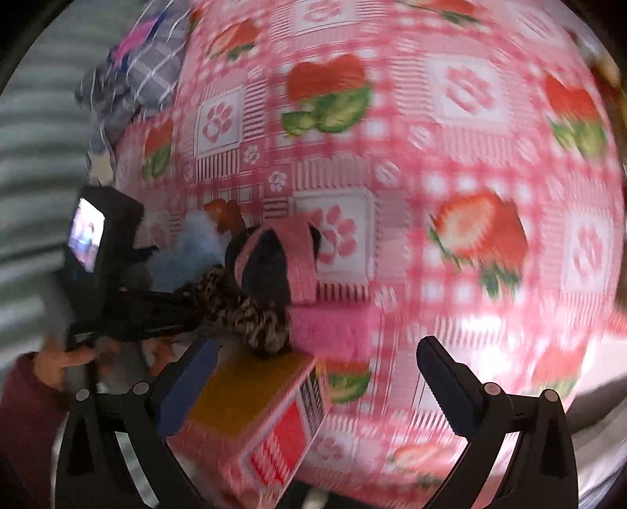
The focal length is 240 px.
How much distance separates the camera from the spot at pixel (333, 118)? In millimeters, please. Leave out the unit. 172
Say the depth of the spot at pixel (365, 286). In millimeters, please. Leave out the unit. 188
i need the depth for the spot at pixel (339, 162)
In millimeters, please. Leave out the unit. 178
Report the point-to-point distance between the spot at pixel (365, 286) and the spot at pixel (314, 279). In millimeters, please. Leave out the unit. 42
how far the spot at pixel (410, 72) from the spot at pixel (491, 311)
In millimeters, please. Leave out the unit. 205
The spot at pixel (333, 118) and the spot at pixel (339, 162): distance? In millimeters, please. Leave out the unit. 41
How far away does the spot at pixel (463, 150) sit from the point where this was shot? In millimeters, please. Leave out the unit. 141
